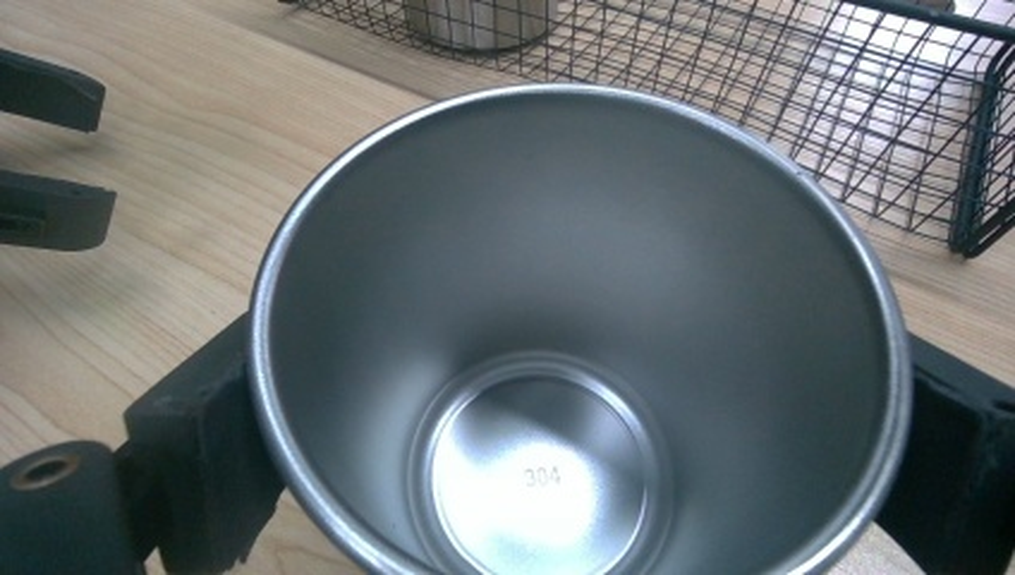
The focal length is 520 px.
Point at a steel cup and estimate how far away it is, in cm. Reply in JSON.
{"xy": [575, 348], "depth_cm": 11.9}
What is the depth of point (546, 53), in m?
0.281
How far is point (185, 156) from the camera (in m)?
0.241
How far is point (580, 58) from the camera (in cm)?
28.0
